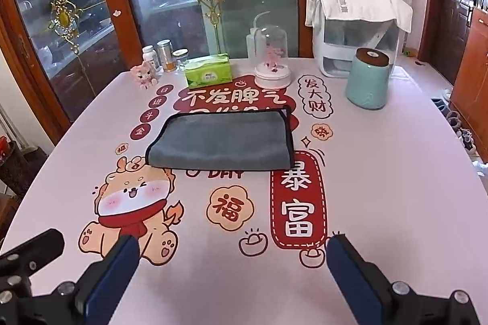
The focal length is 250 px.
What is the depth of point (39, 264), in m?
0.101
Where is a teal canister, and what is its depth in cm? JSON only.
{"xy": [367, 90], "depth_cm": 51.9}
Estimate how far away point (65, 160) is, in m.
0.569
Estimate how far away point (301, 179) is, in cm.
43.8
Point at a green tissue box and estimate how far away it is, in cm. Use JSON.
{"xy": [208, 70], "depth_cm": 67.1}
